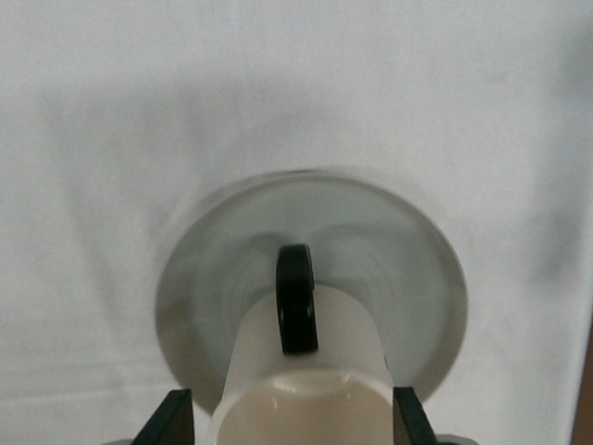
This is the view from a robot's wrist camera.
1. Is the spot at pixel x=309, y=211 less than 10cm away from where the picture was taken?
No.
2. Is the spot at pixel x=115, y=30 less than 50cm out from the lens?
Yes.
3. How far away from the viewer does the spot at pixel x=451, y=58 sit?
The spot at pixel x=451, y=58 lies at roughly 22.1cm from the camera.
4. How much distance lies between the spot at pixel x=451, y=58 and the spot at pixel x=282, y=160, point to point?
The direct distance between the spot at pixel x=451, y=58 and the spot at pixel x=282, y=160 works out to 9.8cm.
5. depth from camera for the spot at pixel x=320, y=178
The camera is separated from the spot at pixel x=320, y=178 by 24.2cm.
